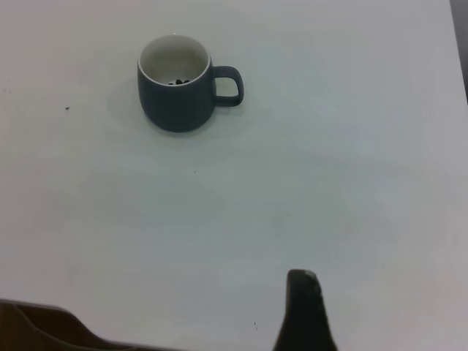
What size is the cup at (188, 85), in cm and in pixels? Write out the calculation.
Real size ≈ 11.3 cm
Endpoints: (161, 37), (207, 119)
Apparent size = √((207 − 161)² + (119 − 37)²) = 94 px
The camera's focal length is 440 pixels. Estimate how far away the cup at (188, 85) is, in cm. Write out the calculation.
Depth = focal length × real size / apparent size = 440 × 11.3 / 94 = 52.9 cm
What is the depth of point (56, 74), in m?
0.598
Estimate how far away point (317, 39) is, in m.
0.636
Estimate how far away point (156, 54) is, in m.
0.550
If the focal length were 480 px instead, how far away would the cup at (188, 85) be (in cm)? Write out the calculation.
Depth = focal length × real size / apparent size = 480 × 11.3 / 94 = 57.7 cm
